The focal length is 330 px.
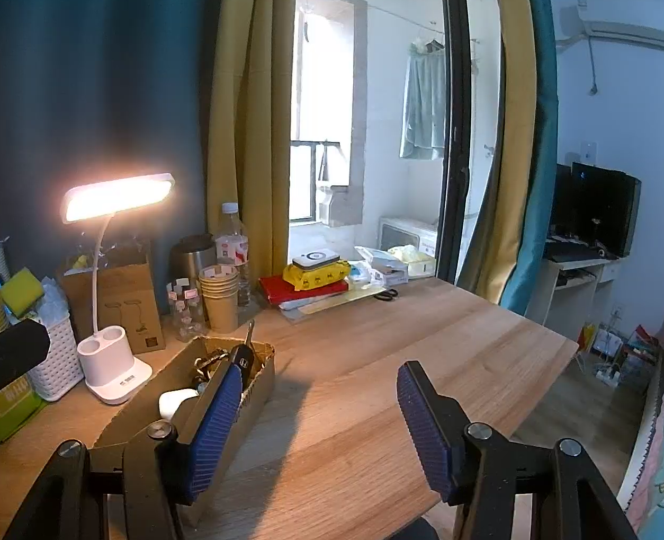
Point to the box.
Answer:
[249, 405]

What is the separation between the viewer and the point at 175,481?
0.06 meters

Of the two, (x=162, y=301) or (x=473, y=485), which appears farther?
(x=162, y=301)

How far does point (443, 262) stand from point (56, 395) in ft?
4.46

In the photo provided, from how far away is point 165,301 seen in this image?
0.62 m

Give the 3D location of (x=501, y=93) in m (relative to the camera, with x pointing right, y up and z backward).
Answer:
(0.686, 0.715, -1.050)

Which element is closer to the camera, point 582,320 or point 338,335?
point 338,335

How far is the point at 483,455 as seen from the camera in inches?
2.53

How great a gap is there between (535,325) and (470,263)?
70.6 cm

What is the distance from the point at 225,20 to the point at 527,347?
841 millimetres

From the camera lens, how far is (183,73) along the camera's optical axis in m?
0.49

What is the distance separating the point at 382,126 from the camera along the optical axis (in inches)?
95.18

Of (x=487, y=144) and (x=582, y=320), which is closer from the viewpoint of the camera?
(x=582, y=320)

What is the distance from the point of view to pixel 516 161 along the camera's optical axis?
1.05 metres

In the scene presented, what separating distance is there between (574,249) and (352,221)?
1.77m

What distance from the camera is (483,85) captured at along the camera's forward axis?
5.046ft

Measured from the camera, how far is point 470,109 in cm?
113.1

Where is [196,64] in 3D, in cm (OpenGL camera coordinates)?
(-25.6, 40.0, -50.3)
